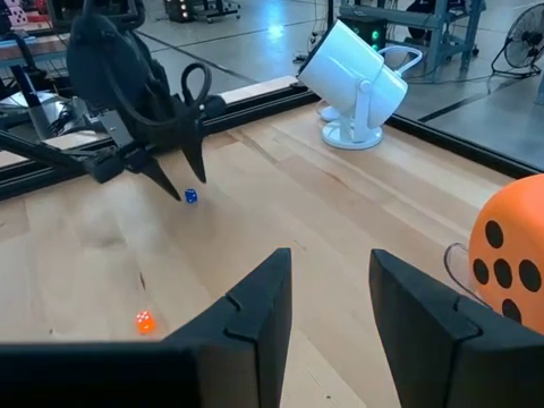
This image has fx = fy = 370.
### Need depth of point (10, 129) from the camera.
103in

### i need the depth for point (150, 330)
14in

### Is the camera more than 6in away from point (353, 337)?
yep

